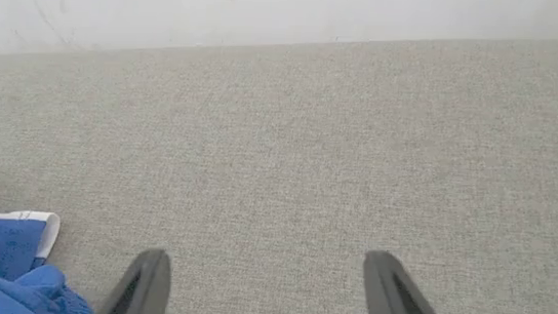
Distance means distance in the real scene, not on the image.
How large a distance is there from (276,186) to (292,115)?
0.078 metres

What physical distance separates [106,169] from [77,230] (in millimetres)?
55

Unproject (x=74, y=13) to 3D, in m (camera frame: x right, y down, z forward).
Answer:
(-0.269, -0.187, 0.675)

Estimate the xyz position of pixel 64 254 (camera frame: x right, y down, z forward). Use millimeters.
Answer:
(-128, 58, 294)

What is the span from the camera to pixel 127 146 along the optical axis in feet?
1.206

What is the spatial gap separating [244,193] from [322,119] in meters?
0.089

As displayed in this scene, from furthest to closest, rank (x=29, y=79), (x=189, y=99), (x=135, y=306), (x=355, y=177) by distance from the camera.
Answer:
(x=29, y=79) > (x=189, y=99) > (x=355, y=177) > (x=135, y=306)

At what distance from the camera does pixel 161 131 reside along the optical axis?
14.89 inches

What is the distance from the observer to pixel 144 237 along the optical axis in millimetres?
297

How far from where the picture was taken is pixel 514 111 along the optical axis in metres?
0.356

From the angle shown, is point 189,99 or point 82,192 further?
point 189,99

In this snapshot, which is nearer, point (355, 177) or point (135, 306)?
point (135, 306)

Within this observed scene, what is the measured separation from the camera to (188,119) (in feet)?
1.267

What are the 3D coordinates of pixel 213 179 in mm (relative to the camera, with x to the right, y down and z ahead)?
(-42, 15, 330)

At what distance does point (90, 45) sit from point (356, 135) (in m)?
0.491

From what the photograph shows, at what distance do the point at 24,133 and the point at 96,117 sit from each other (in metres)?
0.059

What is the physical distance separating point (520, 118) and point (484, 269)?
5.41 inches

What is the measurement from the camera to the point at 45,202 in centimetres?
33.1

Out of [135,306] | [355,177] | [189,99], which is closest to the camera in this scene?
[135,306]

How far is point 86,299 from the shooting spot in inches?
10.63

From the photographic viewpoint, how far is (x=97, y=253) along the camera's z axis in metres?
0.292

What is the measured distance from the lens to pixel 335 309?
0.818 ft

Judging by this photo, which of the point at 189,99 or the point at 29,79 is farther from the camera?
the point at 29,79
